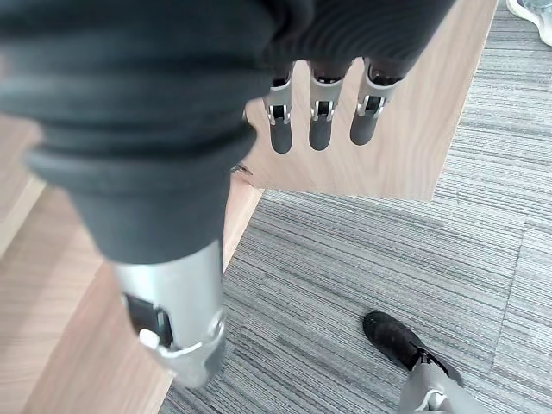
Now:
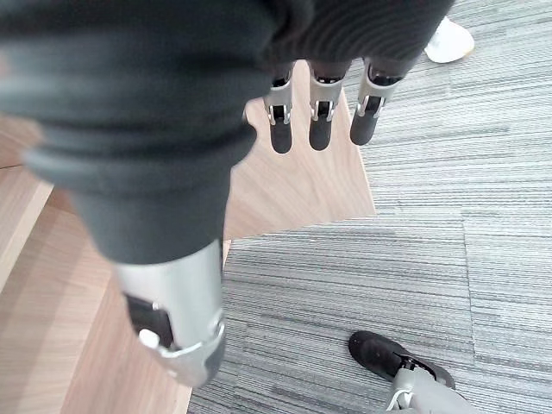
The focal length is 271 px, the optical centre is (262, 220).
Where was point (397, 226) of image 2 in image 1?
[447, 219]
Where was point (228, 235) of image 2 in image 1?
[263, 184]
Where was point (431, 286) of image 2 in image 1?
[467, 289]
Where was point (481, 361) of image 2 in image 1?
[497, 373]
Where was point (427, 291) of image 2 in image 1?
[461, 292]
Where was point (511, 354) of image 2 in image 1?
[530, 375]
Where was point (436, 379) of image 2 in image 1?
[450, 379]
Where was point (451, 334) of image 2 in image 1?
[474, 340]
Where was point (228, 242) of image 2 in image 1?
[261, 191]
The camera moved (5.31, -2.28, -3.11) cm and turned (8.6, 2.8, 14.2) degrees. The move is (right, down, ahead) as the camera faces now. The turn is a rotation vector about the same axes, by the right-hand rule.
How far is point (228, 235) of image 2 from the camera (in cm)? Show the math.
In image 1: (263, 184)
Lens distortion: small
Without the rotation = (263, 184) rotated by (-8.6, -2.8, -14.2) degrees = (246, 227)
Disparity in x = 246 - 228 = 18 px
Pixels from centre = 246 - 262 = -16 px
Depth = (focal length * move right - pixels from centre * move ahead) / disparity = (271 * 5.31 - (-16) * (-3.11)) / 18 = (1439.01 - 49.76) / 18 = 1389.25 / 18 = 77.2 cm
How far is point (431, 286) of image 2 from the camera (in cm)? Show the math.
In image 1: (467, 289)
Lens distortion: small
Without the rotation = (467, 289) rotated by (-8.6, -2.8, -14.2) degrees = (469, 278)
Disparity in x = 469 - 431 = 38 px
Pixels from centre = 469 - 262 = 207 px
Depth = (focal length * move right - pixels from centre * move ahead) / disparity = (271 * 5.31 - 207 * (-3.11)) / 38 = (1439.01 - (-643.77)) / 38 = 2082.78 / 38 = 54.8 cm
